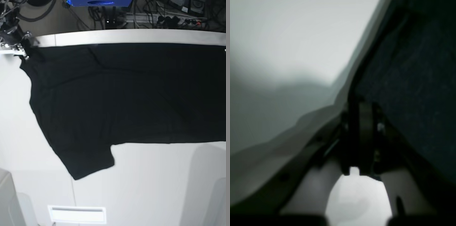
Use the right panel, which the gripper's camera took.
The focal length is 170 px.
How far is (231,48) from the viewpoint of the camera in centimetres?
12.4

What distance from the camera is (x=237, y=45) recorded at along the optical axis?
0.12 metres

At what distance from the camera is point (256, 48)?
12.7 centimetres

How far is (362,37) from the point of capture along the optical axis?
0.432 ft

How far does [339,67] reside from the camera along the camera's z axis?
0.14 metres
